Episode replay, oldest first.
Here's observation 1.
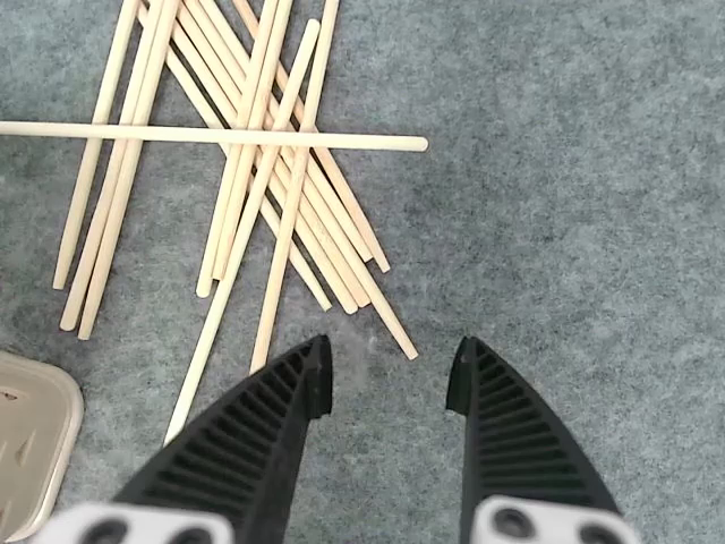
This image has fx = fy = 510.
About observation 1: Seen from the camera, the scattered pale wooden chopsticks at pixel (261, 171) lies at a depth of 22 cm.
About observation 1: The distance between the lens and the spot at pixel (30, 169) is 23 cm.
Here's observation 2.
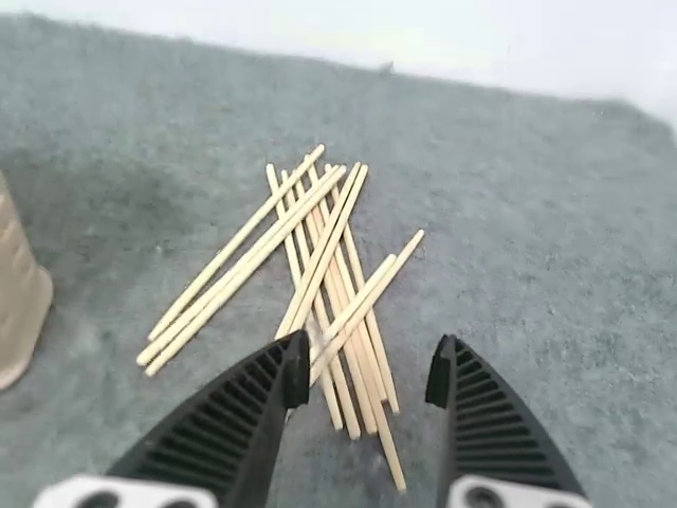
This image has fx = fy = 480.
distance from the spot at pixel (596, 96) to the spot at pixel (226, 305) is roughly 45 cm
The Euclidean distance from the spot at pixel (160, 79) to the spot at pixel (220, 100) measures 5 cm.
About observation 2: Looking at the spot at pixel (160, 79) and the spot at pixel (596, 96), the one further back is the spot at pixel (596, 96).
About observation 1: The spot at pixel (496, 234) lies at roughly 22 cm from the camera.
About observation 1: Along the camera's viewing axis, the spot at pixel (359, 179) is 22 cm out.
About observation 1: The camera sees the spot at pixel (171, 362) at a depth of 22 cm.
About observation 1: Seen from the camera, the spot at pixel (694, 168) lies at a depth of 22 cm.
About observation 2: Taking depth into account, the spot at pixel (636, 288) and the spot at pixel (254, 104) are 31 cm apart.
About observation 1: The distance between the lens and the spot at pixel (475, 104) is 22 cm.
